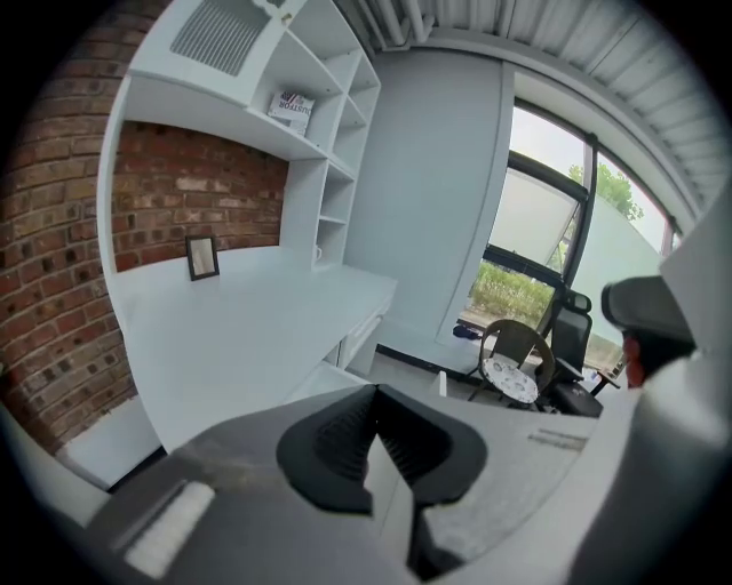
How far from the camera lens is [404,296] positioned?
4.048 ft

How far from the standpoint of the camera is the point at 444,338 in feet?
4.026

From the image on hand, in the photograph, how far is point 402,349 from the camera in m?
1.367

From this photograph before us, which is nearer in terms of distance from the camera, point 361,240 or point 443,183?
point 443,183

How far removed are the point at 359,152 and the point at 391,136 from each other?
1.299 feet

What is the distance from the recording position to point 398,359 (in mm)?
1406

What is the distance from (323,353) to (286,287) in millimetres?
341

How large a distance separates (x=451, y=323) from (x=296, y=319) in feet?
3.611

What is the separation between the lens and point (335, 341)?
0.375 meters

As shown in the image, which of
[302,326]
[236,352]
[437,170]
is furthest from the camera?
[437,170]

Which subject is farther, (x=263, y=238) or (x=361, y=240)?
(x=361, y=240)

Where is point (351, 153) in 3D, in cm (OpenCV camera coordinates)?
(-9.8, -76.8, 77.8)

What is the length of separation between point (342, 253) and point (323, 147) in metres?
0.551

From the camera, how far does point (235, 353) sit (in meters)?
0.260

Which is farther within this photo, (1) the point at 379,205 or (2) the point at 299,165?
(1) the point at 379,205

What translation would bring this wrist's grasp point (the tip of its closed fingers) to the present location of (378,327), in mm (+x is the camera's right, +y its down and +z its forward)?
(42, 141, 924)

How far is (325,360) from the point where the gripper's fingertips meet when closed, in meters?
0.379

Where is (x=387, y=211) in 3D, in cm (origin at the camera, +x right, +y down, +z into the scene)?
(11.7, -56.2, 109.2)

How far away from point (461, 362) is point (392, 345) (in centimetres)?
57.5

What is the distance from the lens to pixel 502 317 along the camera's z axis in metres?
1.451

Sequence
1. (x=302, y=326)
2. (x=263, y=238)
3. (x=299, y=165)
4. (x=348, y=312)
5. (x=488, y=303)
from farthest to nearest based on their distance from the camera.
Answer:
(x=488, y=303), (x=263, y=238), (x=299, y=165), (x=348, y=312), (x=302, y=326)

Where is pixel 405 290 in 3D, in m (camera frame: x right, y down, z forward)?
(0.255, -0.033, 1.218)

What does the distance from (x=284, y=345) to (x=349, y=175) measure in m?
0.844

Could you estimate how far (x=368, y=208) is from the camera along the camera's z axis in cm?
111.9

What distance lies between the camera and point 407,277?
118.4 cm

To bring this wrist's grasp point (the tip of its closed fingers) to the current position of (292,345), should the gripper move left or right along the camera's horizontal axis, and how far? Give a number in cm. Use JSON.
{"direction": "left", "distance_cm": 16.5}

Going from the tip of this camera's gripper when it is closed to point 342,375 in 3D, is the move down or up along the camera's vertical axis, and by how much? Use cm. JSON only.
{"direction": "down", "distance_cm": 15.0}
